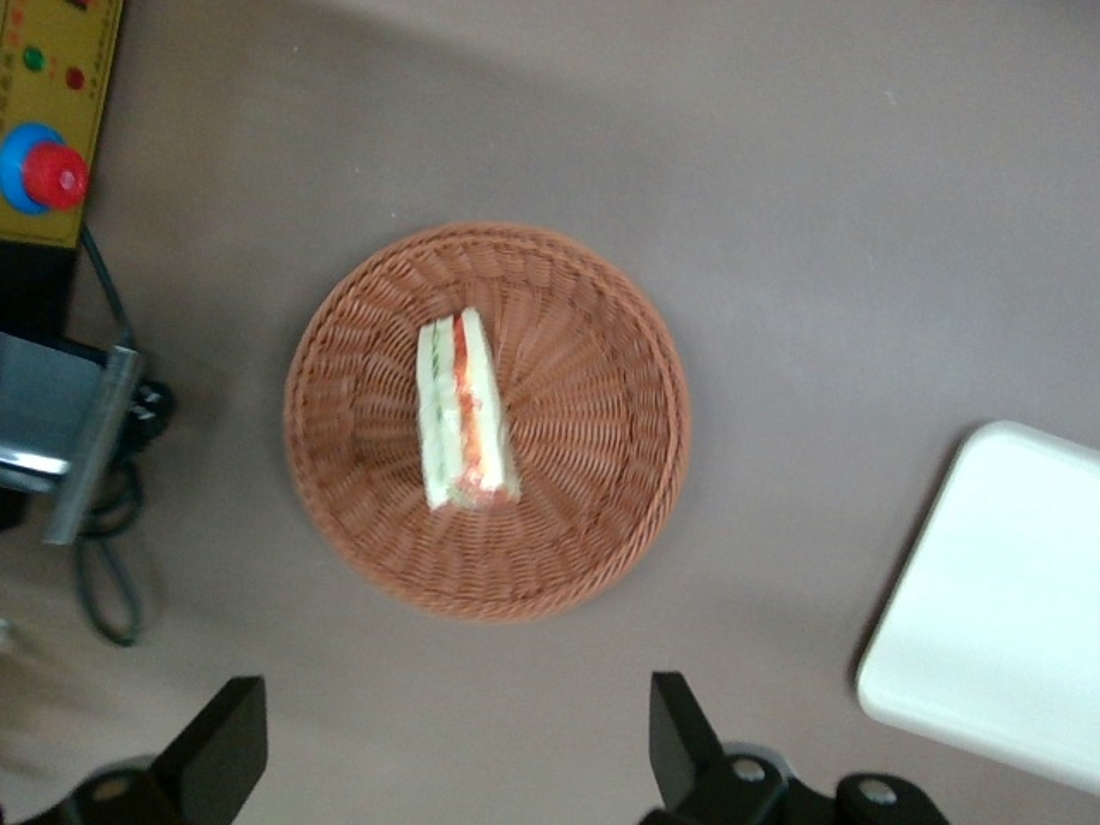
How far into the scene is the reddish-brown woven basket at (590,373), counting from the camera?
The reddish-brown woven basket at (590,373) sits about 0.518m away.
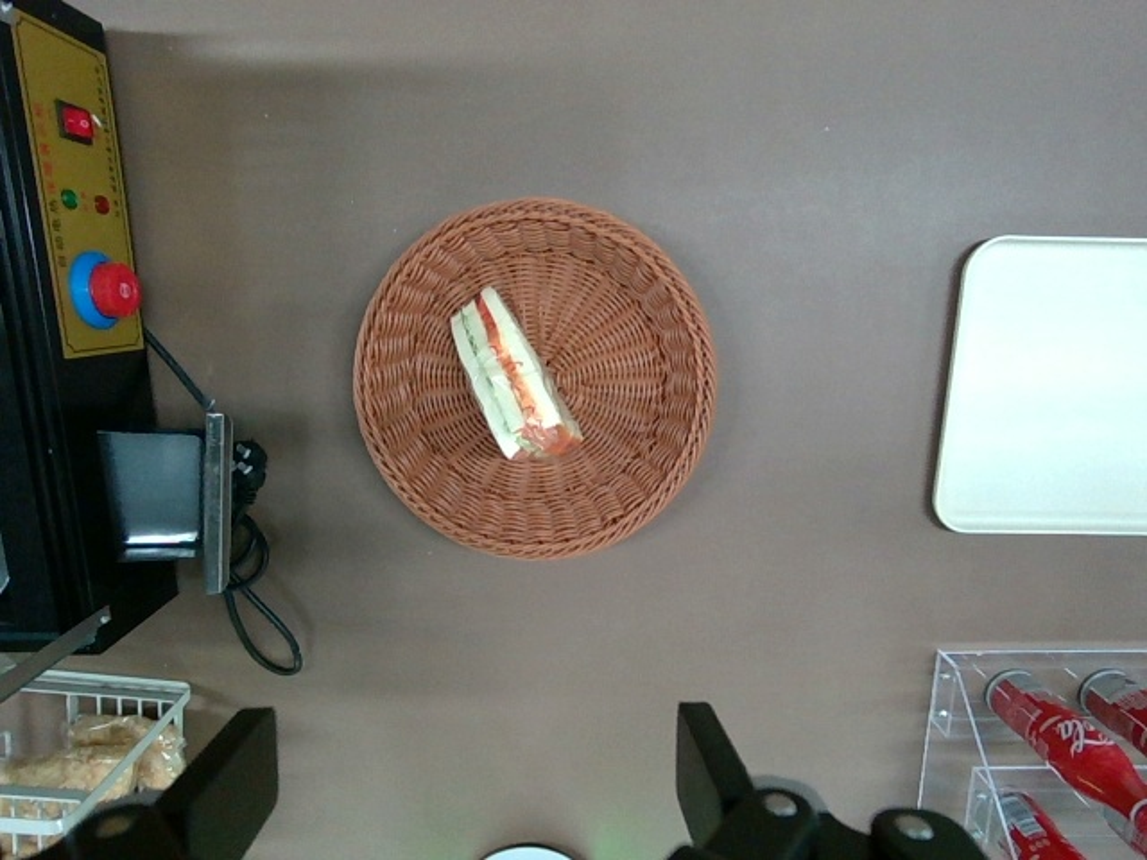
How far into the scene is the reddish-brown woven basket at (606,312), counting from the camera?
The reddish-brown woven basket at (606,312) sits about 0.592m away.
